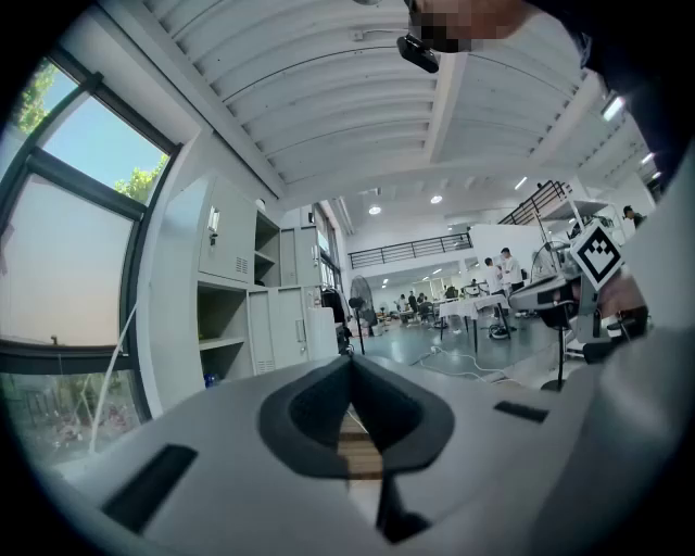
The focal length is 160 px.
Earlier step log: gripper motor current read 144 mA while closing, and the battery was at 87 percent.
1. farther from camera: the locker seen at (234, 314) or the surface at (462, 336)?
The surface at (462, 336).
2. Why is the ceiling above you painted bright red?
The ceiling isn't red; it is white.
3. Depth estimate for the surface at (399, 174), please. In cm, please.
168cm.
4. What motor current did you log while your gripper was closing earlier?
The gripper motor current I logged while closing was 144 mA.
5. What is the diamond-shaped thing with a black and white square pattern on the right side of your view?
It is a fiducial marker, a printed tag with a black and white pattern.
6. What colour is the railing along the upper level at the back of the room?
The railing is black.
